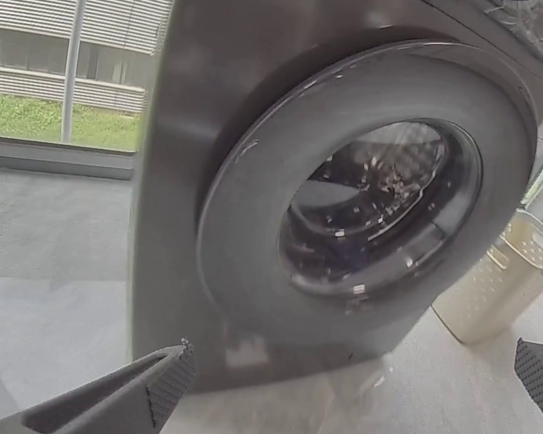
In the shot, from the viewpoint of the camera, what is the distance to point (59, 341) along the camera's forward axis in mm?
623

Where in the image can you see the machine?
(351,199)

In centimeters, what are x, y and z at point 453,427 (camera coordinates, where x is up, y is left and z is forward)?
(-51.5, -40.1, 67.8)

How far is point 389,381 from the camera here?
2.487 ft

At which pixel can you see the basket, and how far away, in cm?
[504, 275], 76.0 cm

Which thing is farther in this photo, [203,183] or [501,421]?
[501,421]

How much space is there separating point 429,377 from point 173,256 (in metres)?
0.75

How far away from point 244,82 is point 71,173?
92.5 cm

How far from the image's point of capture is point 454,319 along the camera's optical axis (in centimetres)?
91.5

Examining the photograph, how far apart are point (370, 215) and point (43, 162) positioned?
0.94m

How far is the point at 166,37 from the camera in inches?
9.24

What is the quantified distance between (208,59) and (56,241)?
74.9 cm

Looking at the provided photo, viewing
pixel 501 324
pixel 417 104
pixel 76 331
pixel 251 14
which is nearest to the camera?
pixel 251 14

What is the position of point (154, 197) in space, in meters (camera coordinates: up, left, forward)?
(0.017, 0.110, 0.323)

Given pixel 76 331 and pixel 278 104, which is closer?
pixel 278 104

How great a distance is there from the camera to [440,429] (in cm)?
66.8

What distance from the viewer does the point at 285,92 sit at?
0.29m

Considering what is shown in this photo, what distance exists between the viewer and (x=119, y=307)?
729 mm

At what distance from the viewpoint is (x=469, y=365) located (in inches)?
33.17
